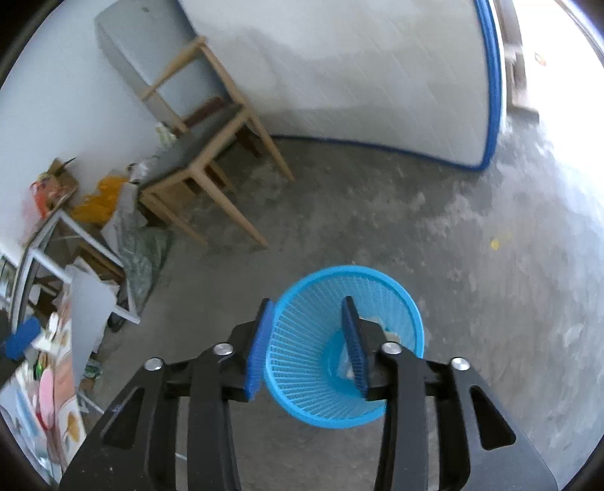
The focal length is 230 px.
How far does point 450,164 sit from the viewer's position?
2.143 feet

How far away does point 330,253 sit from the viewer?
0.67m

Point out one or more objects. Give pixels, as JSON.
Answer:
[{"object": "white frame table", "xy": [51, 265]}]

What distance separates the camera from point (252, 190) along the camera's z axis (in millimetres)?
1028

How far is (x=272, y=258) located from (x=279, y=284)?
0.10 m

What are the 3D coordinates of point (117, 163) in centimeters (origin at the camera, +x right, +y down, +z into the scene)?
(-161.0, -71.0, 135.6)

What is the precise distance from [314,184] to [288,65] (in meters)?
0.53

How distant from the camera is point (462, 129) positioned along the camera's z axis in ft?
1.73

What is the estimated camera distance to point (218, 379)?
6.0 cm

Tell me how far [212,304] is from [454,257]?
76.3 cm

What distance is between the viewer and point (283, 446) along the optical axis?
0.41 m

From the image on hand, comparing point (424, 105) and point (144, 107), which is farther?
point (144, 107)

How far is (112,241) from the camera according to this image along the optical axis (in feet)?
3.86

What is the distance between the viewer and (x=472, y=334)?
0.39 metres

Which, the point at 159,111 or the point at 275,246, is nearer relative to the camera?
the point at 275,246

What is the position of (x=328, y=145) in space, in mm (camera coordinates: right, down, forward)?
(93, -472, 993)

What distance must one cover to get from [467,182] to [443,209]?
5.93 inches

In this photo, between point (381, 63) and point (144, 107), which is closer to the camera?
point (381, 63)
